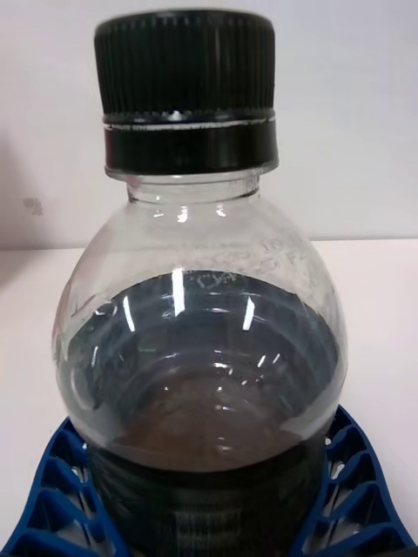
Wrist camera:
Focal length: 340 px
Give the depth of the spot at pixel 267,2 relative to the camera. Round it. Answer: 24 cm.
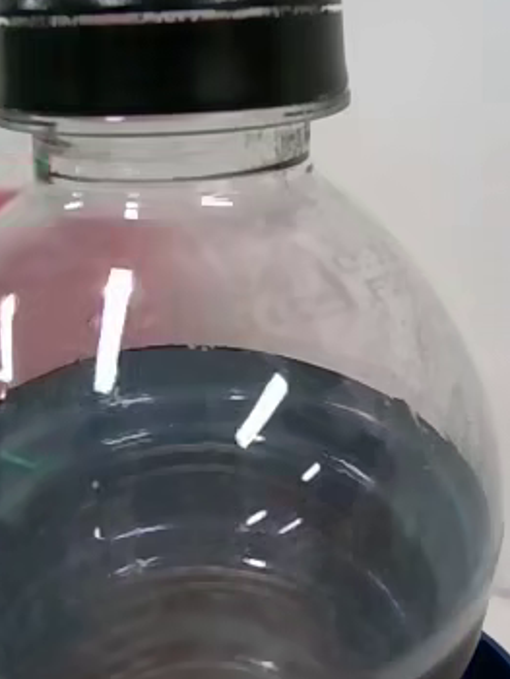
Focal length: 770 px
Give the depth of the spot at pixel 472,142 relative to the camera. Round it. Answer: 36 cm.
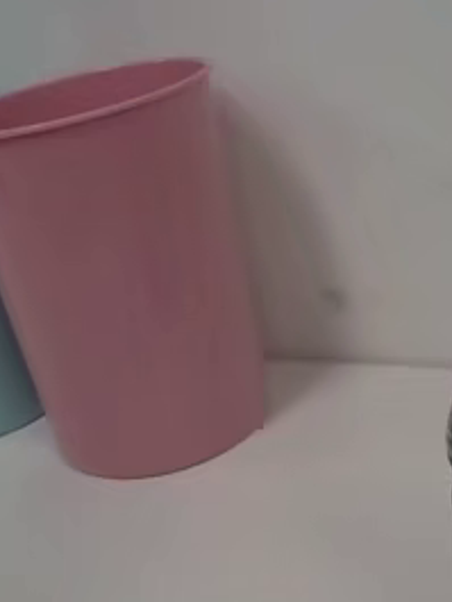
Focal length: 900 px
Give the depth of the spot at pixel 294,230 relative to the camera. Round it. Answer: 62 cm.
